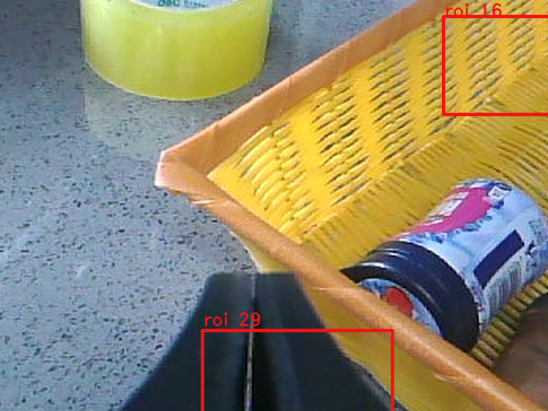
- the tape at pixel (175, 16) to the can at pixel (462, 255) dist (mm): 208
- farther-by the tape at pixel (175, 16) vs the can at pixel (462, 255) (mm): 124
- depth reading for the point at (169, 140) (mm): 402
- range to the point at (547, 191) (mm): 391
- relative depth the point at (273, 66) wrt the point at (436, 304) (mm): 202
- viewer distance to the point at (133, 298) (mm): 323
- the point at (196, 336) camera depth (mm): 93
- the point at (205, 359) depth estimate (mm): 88
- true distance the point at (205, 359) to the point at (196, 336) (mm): 6
